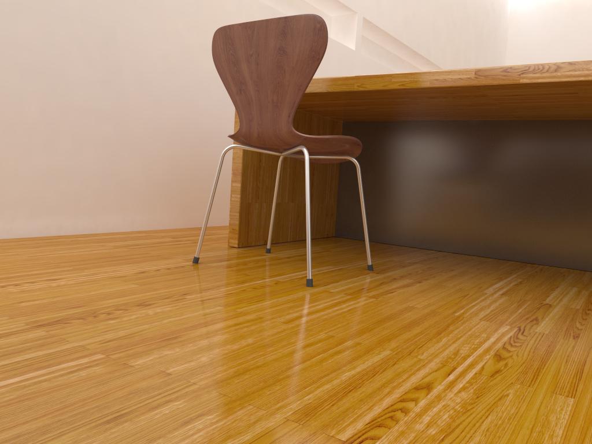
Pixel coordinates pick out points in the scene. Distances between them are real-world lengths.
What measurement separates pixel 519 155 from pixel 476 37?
4.58 metres

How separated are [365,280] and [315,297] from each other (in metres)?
0.29

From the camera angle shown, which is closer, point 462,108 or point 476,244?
point 462,108

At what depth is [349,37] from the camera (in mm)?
3683

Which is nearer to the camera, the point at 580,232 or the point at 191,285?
the point at 191,285

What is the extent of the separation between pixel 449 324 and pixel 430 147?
1.32m

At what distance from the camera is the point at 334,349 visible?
84 cm

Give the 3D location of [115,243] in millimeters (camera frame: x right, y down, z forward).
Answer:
(-644, 77, 1827)

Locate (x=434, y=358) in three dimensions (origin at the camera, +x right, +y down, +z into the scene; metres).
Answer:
(0.22, 0.22, 0.83)

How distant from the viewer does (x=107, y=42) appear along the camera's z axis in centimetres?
202

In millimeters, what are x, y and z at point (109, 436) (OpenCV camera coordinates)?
(-190, 219, 524)

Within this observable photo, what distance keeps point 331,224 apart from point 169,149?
0.84 m

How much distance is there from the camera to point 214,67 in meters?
2.52

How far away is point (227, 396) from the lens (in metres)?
0.63

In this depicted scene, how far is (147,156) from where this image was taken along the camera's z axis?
2238mm

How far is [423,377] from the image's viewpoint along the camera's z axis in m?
0.74

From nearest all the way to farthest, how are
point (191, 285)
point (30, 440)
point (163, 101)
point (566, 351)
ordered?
1. point (30, 440)
2. point (566, 351)
3. point (191, 285)
4. point (163, 101)

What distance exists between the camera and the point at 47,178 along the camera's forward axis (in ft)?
6.15

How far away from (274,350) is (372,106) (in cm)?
130

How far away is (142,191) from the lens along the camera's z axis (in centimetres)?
224

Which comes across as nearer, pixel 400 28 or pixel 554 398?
pixel 554 398

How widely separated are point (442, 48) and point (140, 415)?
522 centimetres

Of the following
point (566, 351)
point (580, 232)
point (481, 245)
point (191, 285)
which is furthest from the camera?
point (481, 245)
